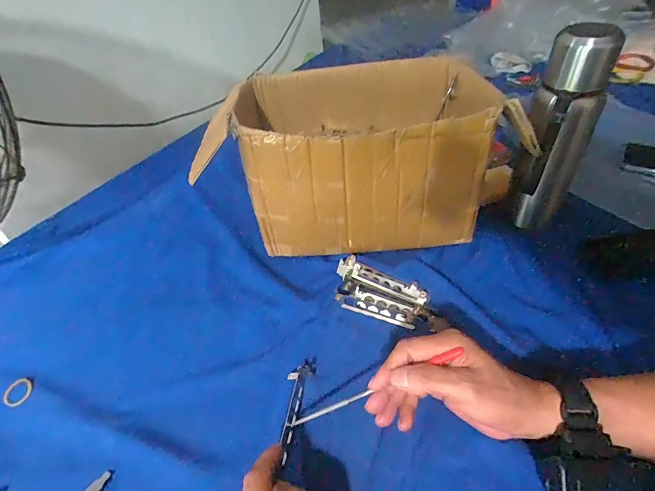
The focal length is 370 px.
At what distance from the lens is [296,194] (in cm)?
43.6

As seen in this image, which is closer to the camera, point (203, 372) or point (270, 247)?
point (203, 372)

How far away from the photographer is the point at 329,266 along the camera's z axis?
51.2 cm

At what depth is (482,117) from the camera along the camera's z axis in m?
0.392

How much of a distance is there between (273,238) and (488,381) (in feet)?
1.025

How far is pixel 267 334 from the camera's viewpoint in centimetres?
44.9

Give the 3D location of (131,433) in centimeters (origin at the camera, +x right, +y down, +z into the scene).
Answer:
(-19.9, 19.1, 37.9)

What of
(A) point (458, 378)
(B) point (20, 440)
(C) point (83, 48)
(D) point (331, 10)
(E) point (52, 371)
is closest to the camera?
(A) point (458, 378)

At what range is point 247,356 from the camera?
1.422ft

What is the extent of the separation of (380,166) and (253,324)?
0.798 feet

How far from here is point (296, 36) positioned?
117.7cm

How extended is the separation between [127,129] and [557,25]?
1.088 metres

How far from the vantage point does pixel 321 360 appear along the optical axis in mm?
415

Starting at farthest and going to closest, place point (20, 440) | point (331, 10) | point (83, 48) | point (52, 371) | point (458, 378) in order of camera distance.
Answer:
point (331, 10), point (83, 48), point (52, 371), point (20, 440), point (458, 378)

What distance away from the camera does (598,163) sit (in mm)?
600

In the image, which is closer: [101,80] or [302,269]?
[302,269]

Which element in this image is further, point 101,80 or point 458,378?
point 101,80

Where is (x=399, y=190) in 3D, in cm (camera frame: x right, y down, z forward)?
(8.5, -6.5, 44.2)

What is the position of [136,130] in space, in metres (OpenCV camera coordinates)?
(-0.481, -0.290, 0.940)

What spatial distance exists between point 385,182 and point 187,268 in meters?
0.310

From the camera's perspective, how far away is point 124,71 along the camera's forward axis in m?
0.893

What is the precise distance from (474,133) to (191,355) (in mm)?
407

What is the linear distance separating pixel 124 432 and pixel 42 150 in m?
0.767
